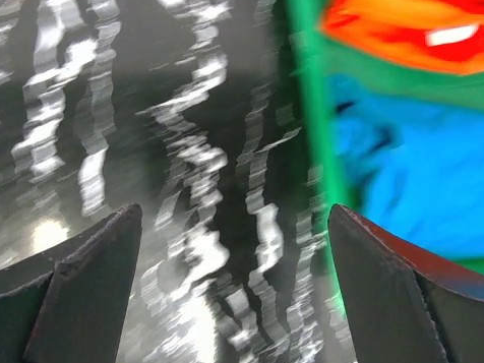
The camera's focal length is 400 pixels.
<question>I want to know the distance between the gripper fingertips and the cloth near (461, 181). Use cm.</question>
<answer>Around 21.8 cm, I'd say.</answer>
